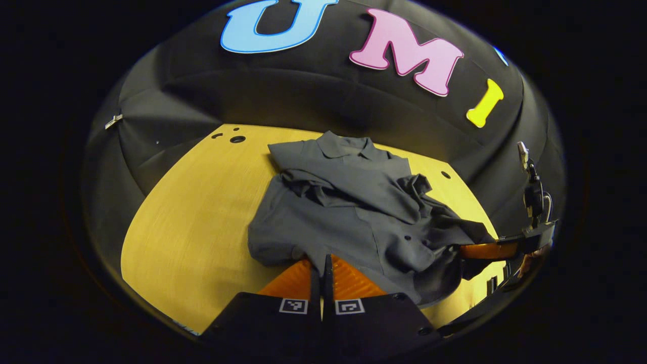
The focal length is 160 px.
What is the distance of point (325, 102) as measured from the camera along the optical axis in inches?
17.85

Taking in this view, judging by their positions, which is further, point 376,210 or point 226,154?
point 226,154

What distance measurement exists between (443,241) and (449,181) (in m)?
0.43

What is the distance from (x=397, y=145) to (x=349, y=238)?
0.51m

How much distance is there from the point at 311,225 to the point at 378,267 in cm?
14.6

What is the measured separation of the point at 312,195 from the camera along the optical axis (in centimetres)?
32.6

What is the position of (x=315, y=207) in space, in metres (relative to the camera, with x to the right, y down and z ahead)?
(-0.015, 0.045, 0.310)

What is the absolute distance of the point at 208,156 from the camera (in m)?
0.39

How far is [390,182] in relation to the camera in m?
0.38

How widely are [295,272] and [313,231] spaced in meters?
0.17

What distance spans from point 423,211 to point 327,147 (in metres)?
0.34

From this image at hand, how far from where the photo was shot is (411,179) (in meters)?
0.35

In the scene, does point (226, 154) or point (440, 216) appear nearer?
point (440, 216)

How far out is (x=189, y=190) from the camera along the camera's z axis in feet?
0.93

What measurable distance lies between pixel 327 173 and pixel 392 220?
17.4 centimetres

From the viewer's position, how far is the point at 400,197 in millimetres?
338

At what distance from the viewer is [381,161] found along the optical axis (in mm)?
475

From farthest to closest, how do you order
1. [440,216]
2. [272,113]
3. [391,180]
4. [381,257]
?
1. [272,113]
2. [391,180]
3. [440,216]
4. [381,257]

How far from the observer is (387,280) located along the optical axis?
7.60 inches

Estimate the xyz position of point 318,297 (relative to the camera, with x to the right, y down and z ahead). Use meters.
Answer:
(-0.003, 0.074, 0.075)

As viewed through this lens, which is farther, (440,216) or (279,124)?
(279,124)

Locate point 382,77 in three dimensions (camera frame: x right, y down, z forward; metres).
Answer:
(0.176, -0.363, 0.348)

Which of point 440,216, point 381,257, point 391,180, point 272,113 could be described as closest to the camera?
point 381,257
